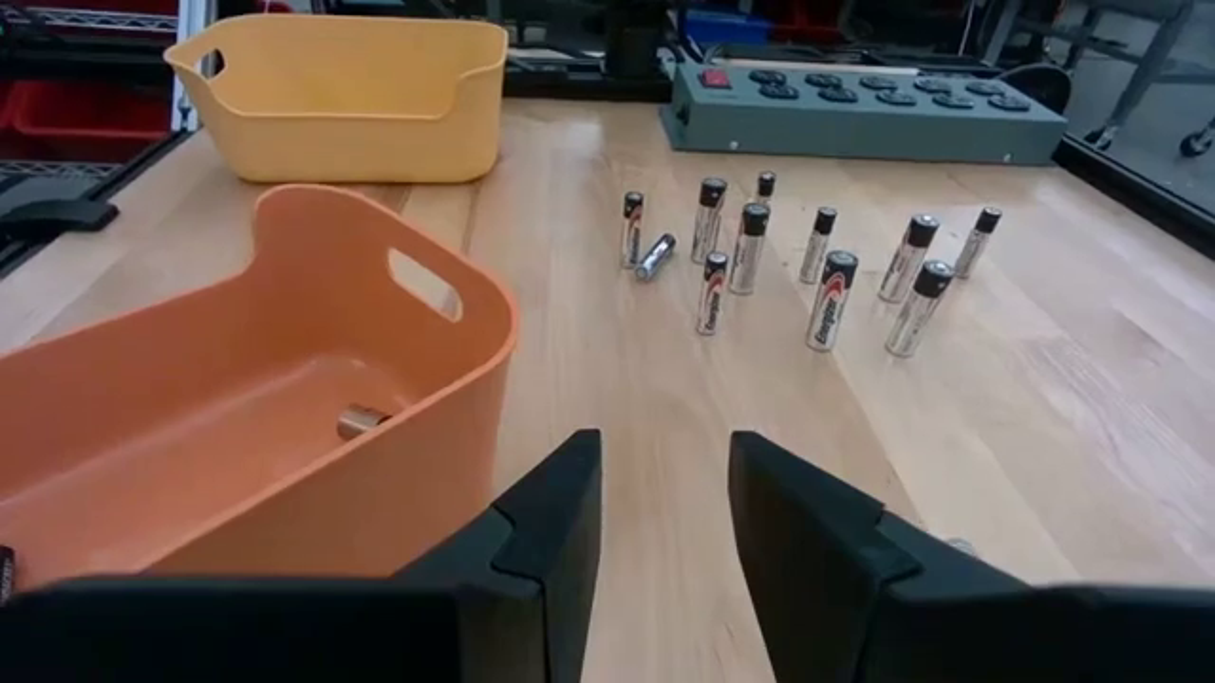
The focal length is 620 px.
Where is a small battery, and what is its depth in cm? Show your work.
Pixel: (921, 228)
Opposite edges: (889, 300), (927, 215)
Apparent size = sqrt((927 - 889)^2 + (300 - 215)^2) = 93 px
Physical size: about 5.1 cm
Depth = focal length * physical size / apparent size = 620 * 5.1 / 93 = 34.0 cm
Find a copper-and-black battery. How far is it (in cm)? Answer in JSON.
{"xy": [714, 186], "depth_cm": 33.9}
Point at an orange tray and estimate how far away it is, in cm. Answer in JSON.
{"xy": [183, 471], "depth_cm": 22.2}
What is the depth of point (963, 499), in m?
0.239
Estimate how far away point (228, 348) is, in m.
0.243
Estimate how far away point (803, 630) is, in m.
0.075
